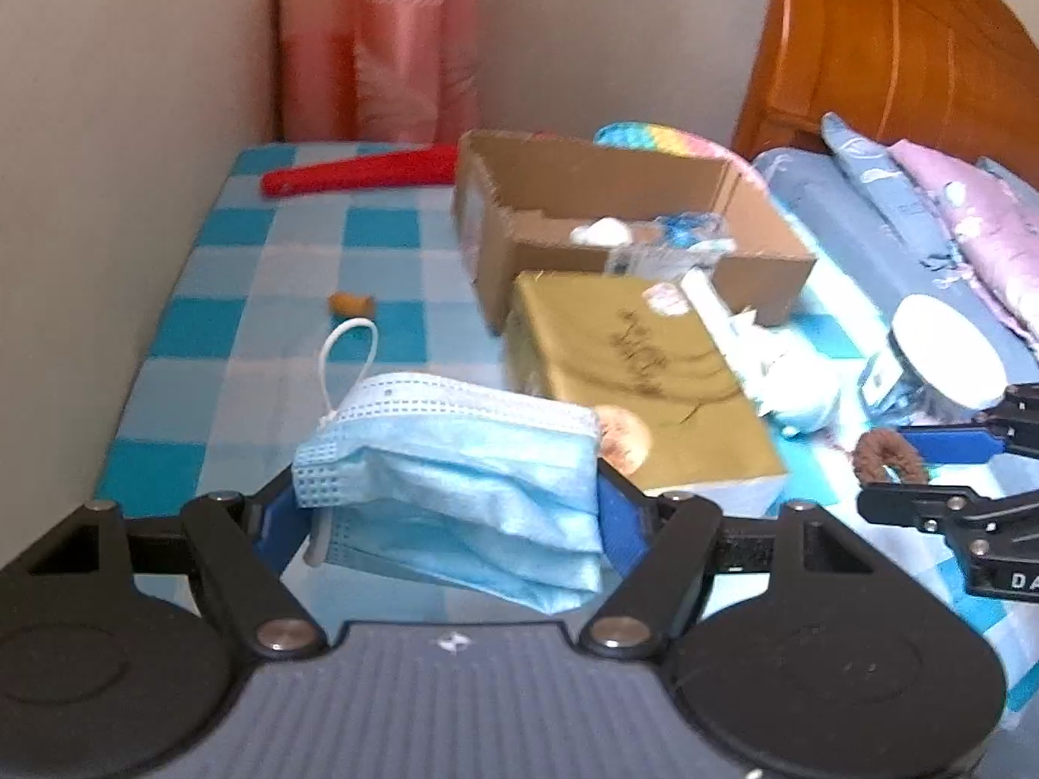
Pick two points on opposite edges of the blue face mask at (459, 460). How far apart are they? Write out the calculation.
Real size ≈ 4.7 cm
Endpoints: (434, 581), (476, 386)
Size in the image = √((476 - 434)² + (581 - 386)²) = 199 px
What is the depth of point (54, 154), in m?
0.179
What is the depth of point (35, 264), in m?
0.174
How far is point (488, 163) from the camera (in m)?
0.385
